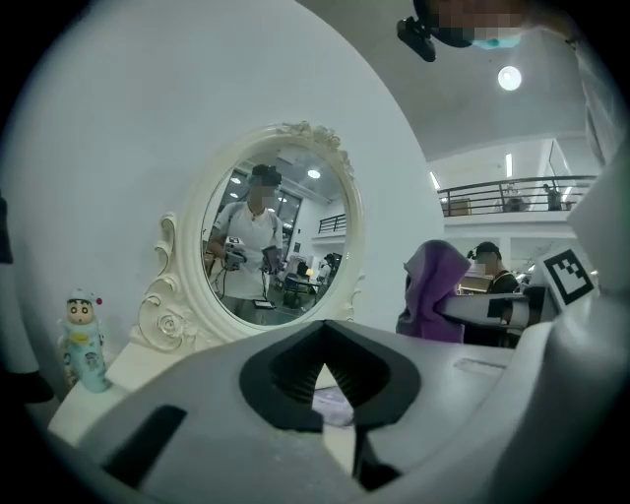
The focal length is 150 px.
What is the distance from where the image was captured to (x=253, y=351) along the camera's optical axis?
6.5cm

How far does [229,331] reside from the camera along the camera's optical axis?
316mm

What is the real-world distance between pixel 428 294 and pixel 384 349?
0.419ft

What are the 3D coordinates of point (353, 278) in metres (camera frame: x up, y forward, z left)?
(-0.100, 0.525, -0.124)

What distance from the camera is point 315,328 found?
0.311 feet

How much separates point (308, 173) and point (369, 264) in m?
0.41

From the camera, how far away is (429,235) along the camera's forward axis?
1.07 meters

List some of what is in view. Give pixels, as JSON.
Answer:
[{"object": "mirror", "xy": [277, 247]}]

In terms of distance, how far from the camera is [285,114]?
35.7cm

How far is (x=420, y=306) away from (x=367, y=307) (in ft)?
1.54

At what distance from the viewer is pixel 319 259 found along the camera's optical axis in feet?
1.64

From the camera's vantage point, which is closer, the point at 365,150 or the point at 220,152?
the point at 220,152

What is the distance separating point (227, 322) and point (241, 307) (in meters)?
0.05

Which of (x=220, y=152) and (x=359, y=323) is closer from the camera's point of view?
(x=220, y=152)

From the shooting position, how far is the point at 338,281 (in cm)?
52.5

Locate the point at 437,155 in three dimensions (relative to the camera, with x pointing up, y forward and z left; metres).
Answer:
(2.753, 3.166, -3.391)

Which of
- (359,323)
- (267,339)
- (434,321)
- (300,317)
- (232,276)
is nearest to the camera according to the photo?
(267,339)

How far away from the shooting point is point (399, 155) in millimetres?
762
